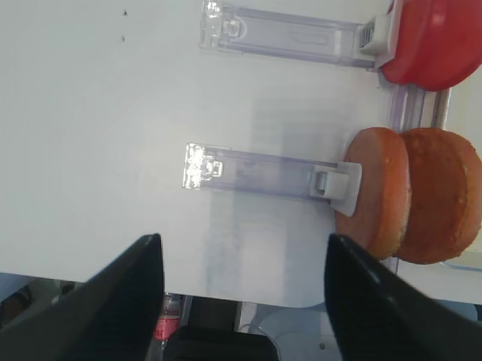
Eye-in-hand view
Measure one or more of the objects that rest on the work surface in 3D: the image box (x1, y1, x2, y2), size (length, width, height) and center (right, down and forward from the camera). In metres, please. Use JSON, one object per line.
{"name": "clear plastic rail", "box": [183, 144, 362, 216], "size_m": [0.129, 0.037, 0.053], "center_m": [0.018, -0.003, 0.287]}

